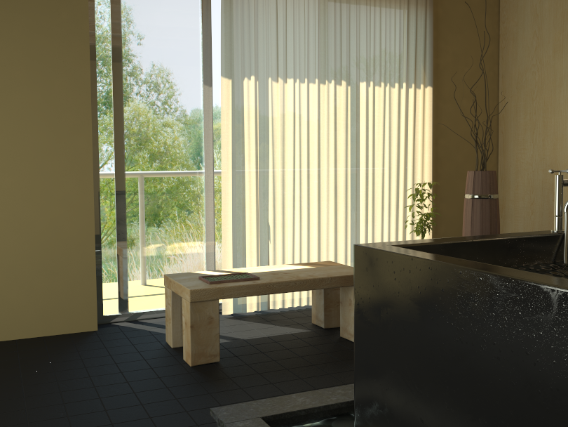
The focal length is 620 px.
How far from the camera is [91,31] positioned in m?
3.92

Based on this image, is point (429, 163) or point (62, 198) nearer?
point (62, 198)

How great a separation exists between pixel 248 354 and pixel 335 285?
2.03 ft

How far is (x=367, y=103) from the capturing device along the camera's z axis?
461cm

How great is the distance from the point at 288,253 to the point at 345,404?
6.50 feet

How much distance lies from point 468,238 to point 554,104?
2.88 m

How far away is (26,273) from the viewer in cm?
370

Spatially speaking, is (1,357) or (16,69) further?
(16,69)

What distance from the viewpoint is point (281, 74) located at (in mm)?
4304

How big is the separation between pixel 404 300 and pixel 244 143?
2.47 meters

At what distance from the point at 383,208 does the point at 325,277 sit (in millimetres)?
1394

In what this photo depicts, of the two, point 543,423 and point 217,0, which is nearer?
point 543,423

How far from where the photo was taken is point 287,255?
14.4 ft

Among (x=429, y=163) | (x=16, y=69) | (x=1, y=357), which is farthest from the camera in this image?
(x=429, y=163)

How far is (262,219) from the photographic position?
431 centimetres

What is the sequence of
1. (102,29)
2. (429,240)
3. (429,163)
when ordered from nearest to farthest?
(429,240) → (102,29) → (429,163)

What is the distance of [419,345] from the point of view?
6.15 feet

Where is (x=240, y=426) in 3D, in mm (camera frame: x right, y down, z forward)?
(-160, 775, 2274)

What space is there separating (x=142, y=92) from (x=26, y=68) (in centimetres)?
76

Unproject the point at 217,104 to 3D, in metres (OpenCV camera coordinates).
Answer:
(-0.47, -0.77, 4.36)

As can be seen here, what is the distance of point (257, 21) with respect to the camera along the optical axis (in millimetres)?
4194

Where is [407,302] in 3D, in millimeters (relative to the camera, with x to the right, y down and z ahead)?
(375, 270, 1921)

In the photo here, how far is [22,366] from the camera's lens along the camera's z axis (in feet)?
10.5
